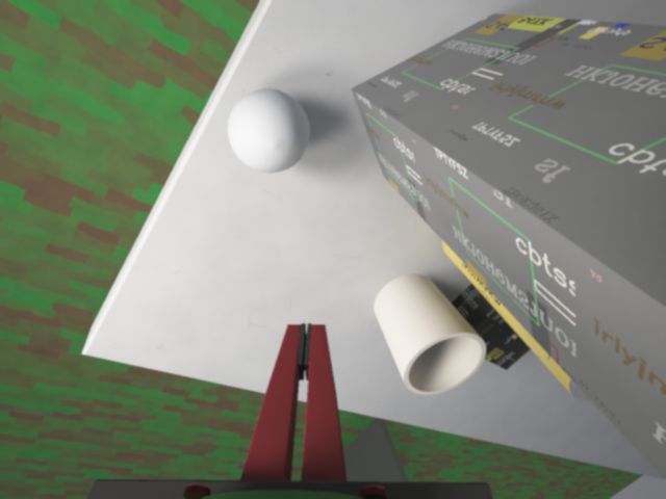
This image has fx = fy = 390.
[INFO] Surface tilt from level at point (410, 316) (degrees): 87
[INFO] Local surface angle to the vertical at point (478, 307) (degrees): 0
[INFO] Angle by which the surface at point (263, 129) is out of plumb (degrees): 67
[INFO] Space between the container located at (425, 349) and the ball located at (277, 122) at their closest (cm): 13.0
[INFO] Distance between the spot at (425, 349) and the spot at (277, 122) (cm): 16.0
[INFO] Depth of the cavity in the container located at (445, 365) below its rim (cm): 6.3
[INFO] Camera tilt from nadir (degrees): 36
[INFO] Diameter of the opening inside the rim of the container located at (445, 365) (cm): 5.2
